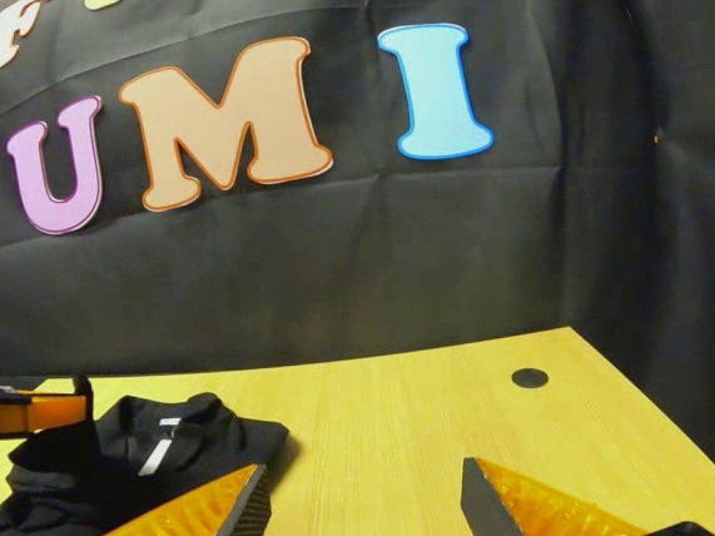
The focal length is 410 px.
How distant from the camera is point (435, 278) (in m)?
0.716

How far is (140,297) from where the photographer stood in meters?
0.742

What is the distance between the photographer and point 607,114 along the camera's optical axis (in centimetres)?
66.6

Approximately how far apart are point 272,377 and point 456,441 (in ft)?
1.173

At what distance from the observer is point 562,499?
9.6 centimetres

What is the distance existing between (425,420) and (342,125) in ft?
1.774

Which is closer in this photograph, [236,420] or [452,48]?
[236,420]

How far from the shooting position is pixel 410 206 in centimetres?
69.5

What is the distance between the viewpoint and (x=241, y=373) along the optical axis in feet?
2.336

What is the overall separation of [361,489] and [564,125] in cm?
74.5

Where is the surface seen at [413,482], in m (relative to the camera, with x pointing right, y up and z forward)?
(0.061, -0.251, 0.373)

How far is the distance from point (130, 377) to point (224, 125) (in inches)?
23.40

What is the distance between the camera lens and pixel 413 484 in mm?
371

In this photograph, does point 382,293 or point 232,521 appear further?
point 382,293

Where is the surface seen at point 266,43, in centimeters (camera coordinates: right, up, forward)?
(-16.0, 47.3, 63.7)

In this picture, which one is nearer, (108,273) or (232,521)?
(232,521)

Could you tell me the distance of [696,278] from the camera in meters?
0.639
